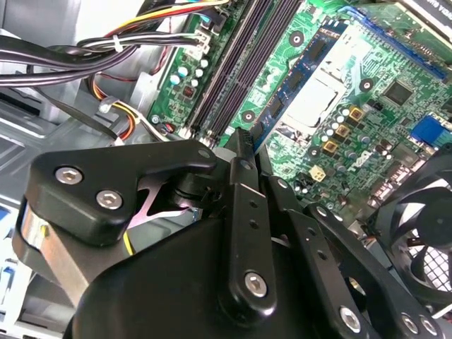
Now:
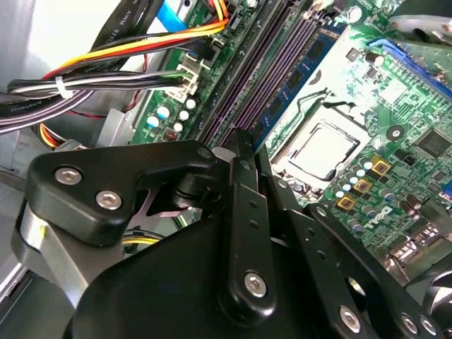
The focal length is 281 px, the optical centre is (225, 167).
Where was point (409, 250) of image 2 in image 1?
[387, 189]
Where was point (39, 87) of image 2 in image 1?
[102, 42]
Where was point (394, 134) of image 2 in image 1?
[365, 86]
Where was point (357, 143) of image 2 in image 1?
[336, 93]
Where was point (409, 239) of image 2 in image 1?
[387, 180]
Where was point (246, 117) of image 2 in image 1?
[246, 75]
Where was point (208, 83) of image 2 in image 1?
[217, 48]
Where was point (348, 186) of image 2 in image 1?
[331, 131]
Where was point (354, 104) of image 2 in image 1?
[331, 62]
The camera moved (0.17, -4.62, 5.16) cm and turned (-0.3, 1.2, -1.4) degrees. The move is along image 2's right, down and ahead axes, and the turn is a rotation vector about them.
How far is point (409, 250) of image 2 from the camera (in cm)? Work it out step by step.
In image 1: (387, 189)
Lens distortion: small
Without the rotation = (387, 189) rotated by (0.3, -1.2, 1.4) degrees = (379, 191)
Parallax in y = 191 − 250 = -59 px
Pixels from centre = 191 − 167 = 24 px
Depth = (focal length × move down − pixels from centre × move ahead) / parallax = (281 × (-4.62) − 24 × 5.16) / (-59) = (-1298.22 − 123.84) / (-59) = -1422.06 / (-59) = 24.1 cm
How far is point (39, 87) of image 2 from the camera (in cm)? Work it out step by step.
In image 1: (102, 42)
Lens distortion: small
Without the rotation = (102, 42) rotated by (0.3, -1.2, 1.4) degrees = (98, 36)
Parallax in x = 98 − 39 = 59 px
Pixels from centre = 98 − 225 = -127 px
Depth = (focal length × move right − pixels from centre × move ahead) / parallax = (281 × 0.17 − (-127) × 5.16) / 59 = (47.77 − (-655.32)) / 59 = 703.09 / 59 = 11.9 cm
